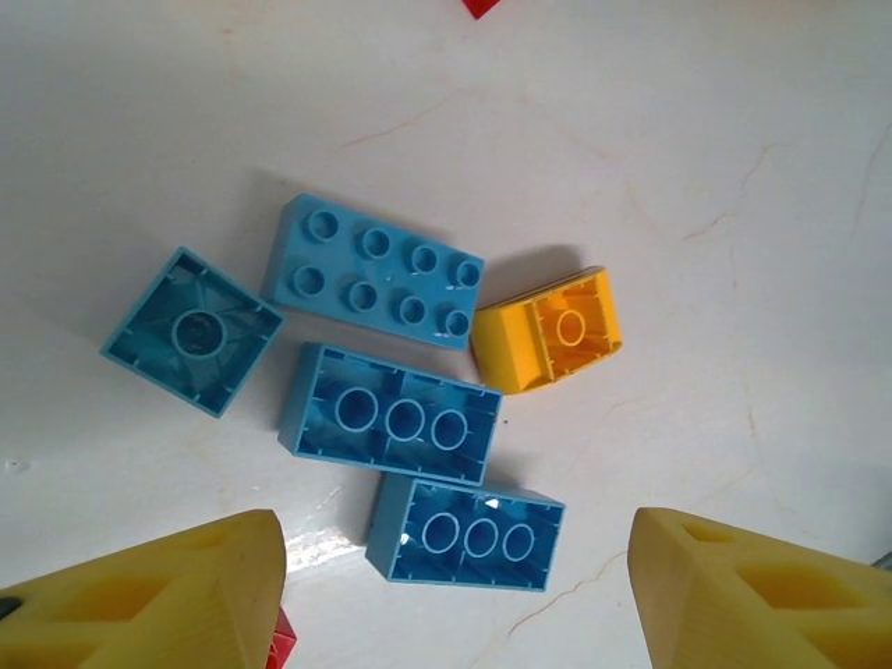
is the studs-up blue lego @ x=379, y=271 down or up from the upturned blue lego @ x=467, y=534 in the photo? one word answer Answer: up
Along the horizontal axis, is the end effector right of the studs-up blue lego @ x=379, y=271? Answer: yes
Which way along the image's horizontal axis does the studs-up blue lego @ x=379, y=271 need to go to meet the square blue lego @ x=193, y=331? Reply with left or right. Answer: left
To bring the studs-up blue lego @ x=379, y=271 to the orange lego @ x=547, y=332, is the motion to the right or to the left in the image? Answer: right
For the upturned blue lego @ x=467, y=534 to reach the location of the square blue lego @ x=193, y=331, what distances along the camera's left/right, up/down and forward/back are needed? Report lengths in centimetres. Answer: left by 7.1, up by 6.6, back by 3.9
